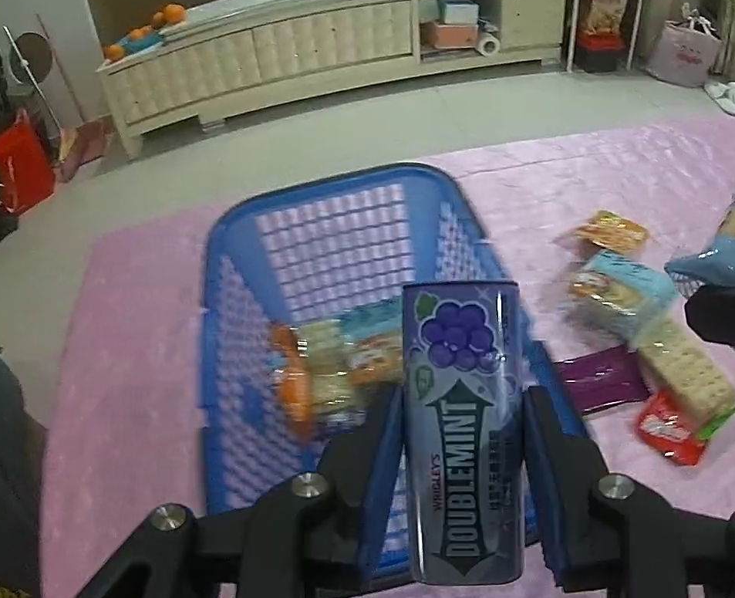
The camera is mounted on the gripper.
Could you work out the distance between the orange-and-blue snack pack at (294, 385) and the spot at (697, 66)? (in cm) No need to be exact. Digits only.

200

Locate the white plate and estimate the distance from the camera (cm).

White plate not visible.

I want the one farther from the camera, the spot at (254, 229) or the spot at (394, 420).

spot at (254, 229)

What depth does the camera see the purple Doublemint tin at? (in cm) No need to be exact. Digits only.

11

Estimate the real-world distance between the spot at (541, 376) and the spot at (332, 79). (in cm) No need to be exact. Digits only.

157

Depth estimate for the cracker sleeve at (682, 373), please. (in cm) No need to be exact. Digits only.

31

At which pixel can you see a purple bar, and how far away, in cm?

(598, 383), 33 centimetres

